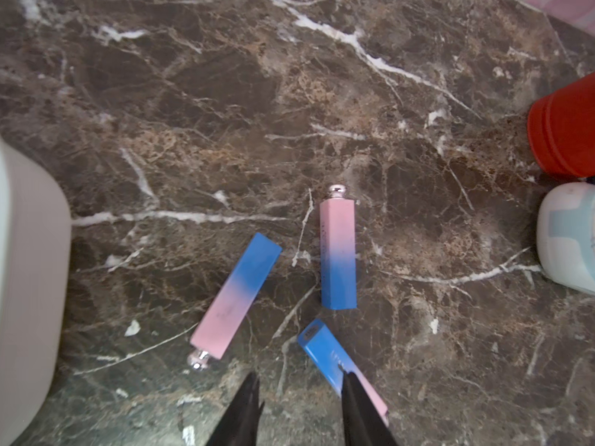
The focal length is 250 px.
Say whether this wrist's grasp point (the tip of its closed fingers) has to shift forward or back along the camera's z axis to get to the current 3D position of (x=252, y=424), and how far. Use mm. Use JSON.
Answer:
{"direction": "back", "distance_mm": 19}

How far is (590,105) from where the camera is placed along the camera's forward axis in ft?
0.71

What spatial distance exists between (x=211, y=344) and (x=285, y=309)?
5.2 cm

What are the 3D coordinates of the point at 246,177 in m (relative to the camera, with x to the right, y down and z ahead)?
(-0.036, -0.030, 0.177)

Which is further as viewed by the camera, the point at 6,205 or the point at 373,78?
the point at 373,78

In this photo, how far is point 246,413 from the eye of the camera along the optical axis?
71 mm

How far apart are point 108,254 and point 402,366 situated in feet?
0.71

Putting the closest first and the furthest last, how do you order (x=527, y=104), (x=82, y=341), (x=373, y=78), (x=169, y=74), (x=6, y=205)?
(x=6, y=205) < (x=82, y=341) < (x=169, y=74) < (x=373, y=78) < (x=527, y=104)

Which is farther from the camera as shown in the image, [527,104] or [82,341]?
[527,104]

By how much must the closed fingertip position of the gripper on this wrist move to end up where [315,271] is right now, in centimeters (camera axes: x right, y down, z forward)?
(1.1, -1.8, 8.7)

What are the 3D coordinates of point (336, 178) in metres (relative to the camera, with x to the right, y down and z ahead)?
(0.030, -0.032, 0.196)

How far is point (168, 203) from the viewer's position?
0.529 ft

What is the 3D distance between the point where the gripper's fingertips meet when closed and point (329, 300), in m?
0.07

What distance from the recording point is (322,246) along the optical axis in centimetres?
17.9

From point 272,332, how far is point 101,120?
16.6 cm

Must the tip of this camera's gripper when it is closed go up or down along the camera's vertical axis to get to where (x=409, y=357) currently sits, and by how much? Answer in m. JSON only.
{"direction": "down", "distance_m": 0.047}

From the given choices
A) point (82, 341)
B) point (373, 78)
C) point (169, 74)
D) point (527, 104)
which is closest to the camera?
point (82, 341)

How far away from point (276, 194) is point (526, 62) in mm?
324

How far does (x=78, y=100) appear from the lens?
0.15 metres

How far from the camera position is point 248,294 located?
0.489 ft

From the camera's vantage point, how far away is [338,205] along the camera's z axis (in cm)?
17.2

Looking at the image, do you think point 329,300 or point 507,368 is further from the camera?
point 507,368

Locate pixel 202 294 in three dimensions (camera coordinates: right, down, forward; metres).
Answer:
(-0.061, 0.043, 0.160)

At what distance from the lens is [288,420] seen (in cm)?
16.5

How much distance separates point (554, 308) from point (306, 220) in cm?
26.7

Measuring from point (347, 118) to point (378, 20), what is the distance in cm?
9.9

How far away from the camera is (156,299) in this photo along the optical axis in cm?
15.3
